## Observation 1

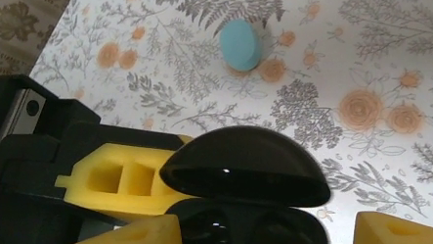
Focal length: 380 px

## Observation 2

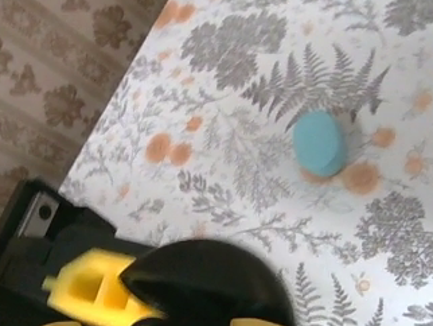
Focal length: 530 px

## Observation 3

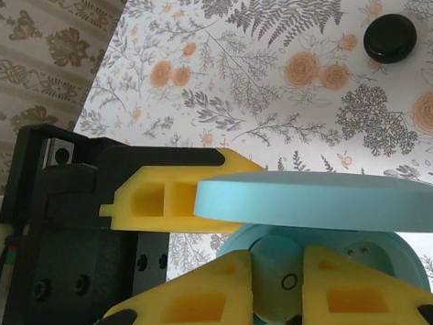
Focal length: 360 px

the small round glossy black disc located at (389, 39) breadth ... 5 cm
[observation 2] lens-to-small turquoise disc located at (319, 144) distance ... 46 cm
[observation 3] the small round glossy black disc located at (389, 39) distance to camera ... 34 cm
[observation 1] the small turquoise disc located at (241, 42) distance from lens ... 42 cm
